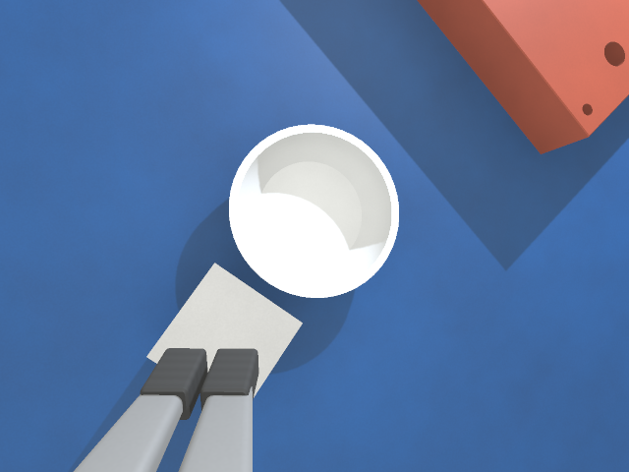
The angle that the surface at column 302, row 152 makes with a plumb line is 42 deg.
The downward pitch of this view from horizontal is 76 deg.
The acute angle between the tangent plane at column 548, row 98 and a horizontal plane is 90 deg.
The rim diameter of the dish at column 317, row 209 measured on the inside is 2.9 inches.
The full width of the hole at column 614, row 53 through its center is 0.5 inches.
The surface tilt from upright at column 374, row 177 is 30 deg.
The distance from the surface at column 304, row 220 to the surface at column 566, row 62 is 6.0 inches.
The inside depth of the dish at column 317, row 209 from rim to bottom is 0.6 inches.
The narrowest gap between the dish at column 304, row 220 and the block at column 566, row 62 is 3.4 inches.
